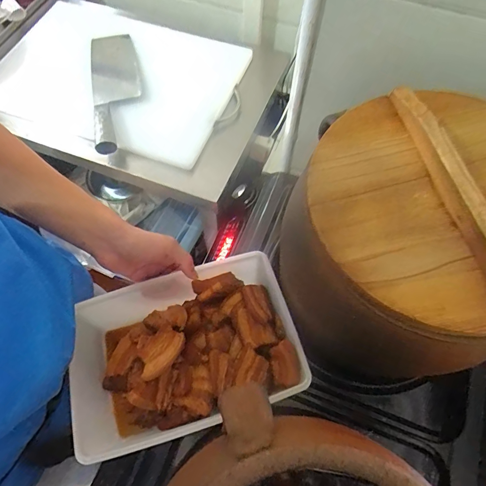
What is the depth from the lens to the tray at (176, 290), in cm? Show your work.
Edge pixels: (69, 390), (292, 320)
Actual size parallel to the image plane ≈ 29.3 cm
Size in pixels = √((292 − 69)² + (390 − 320)²) = 234 px
Focal length ≈ 360 px
Distance = focal length × actual size / size in pixels = 360 × 29.3 / 234 = 45.1 cm
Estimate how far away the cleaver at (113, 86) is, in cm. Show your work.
Edge pixels: (109, 36), (115, 151)
Actual size parallel to the image plane ≈ 23.2 cm
Size in pixels = √((115 − 109)² + (151 − 36)²) = 115 px
Distance = focal length × actual size / size in pixels = 360 × 23.2 / 115 = 72.6 cm
